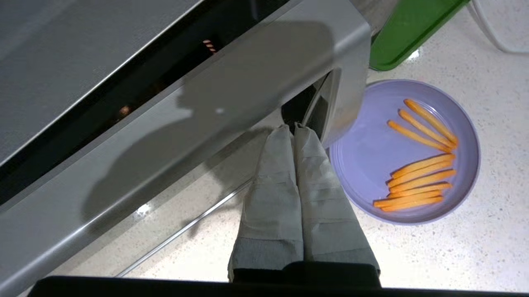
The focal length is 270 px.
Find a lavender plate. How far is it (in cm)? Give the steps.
Position in the image: (373, 151)
Edges: (371, 215), (446, 93)
Span in the image = √((446 - 371)² + (215 - 93)²) = 143 px
Physical span ≈ 20.2 cm
Distance from the camera = focal length × physical span / span in the image = 270 × 20.2 / 143 = 38.1 cm
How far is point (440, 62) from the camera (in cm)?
40.5
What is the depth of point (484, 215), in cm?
36.8
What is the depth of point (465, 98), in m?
0.397
